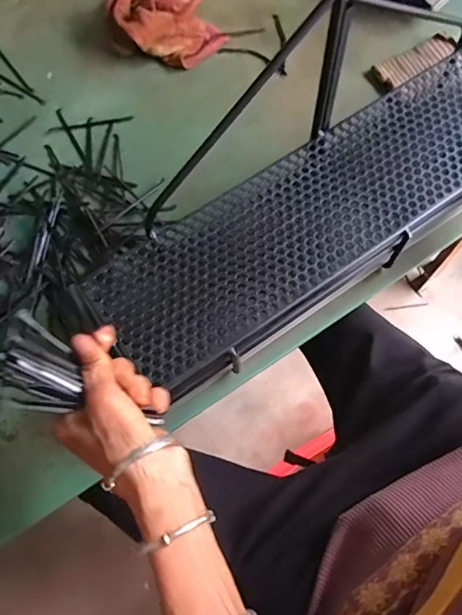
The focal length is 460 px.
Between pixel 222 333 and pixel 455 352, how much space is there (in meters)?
0.80

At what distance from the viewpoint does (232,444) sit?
1031mm

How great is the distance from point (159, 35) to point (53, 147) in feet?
0.65

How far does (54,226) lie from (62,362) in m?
0.27

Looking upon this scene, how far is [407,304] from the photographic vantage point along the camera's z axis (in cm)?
112.2

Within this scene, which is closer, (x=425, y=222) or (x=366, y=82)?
(x=425, y=222)

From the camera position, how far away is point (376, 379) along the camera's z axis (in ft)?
1.75

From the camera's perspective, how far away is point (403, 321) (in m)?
1.11

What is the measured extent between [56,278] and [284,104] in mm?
390

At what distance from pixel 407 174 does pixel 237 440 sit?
0.69 meters

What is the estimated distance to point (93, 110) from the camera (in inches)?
25.14

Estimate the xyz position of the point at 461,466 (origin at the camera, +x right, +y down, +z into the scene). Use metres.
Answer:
(0.220, 0.151, 0.407)

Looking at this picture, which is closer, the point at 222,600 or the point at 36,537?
the point at 222,600

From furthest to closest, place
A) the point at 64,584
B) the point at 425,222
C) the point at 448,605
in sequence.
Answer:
1. the point at 64,584
2. the point at 425,222
3. the point at 448,605

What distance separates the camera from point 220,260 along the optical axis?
22.90 inches

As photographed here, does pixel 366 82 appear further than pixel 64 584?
No

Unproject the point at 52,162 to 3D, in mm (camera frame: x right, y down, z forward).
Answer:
(-221, -179, 609)

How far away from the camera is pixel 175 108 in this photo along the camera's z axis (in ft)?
2.12

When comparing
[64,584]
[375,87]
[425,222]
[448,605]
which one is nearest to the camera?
[448,605]

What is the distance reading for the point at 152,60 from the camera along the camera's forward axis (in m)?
0.66

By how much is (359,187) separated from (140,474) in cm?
46.3

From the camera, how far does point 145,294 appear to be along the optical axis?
21.90 inches

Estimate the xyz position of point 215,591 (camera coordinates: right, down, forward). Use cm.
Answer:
(-1.0, 18.8, 28.8)
